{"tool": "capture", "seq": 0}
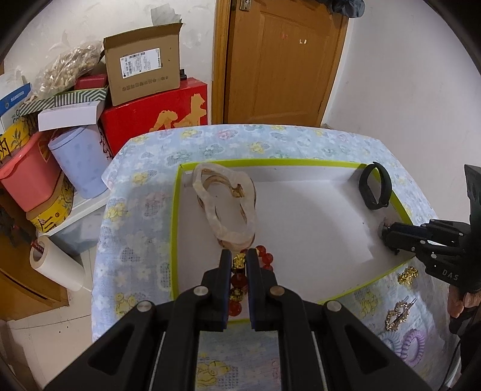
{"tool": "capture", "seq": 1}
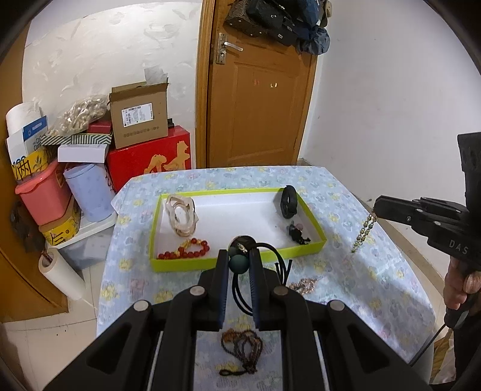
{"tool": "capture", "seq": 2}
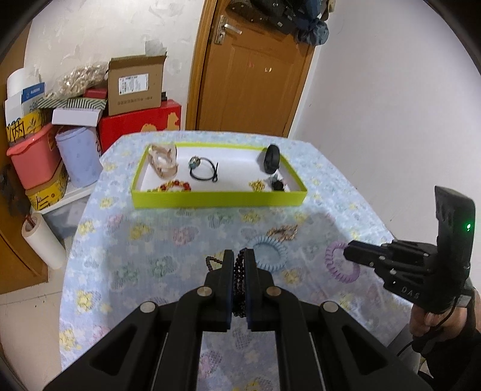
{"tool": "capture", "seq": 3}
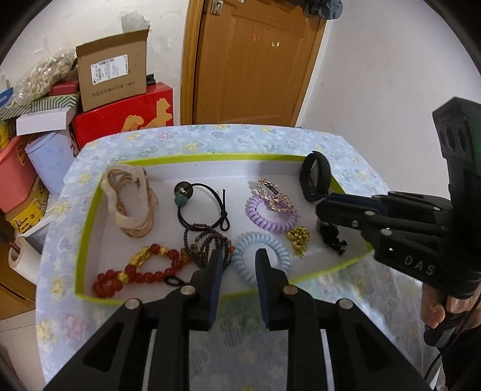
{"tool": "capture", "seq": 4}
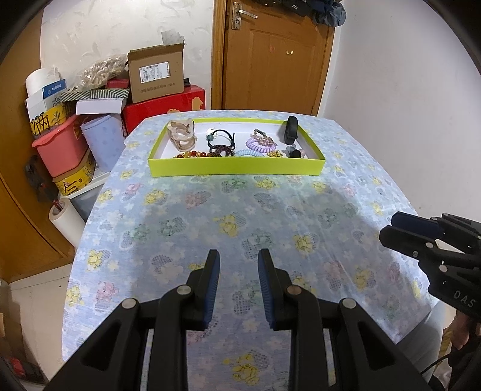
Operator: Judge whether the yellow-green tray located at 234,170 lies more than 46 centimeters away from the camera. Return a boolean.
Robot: False
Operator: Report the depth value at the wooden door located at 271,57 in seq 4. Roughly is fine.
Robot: Approx. 83 centimeters
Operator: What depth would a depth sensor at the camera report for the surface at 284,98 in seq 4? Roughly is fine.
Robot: Approx. 111 centimeters
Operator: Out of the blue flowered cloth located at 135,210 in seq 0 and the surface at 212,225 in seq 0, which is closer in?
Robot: The surface at 212,225 in seq 0
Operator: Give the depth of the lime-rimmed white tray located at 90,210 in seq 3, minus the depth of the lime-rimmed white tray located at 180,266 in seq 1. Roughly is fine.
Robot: -11 centimeters
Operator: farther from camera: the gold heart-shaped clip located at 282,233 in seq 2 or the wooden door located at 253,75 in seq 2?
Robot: The wooden door
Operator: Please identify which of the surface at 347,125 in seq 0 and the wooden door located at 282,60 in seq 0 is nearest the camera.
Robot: The wooden door located at 282,60 in seq 0
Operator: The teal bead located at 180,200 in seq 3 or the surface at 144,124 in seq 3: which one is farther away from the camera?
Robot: The surface at 144,124 in seq 3
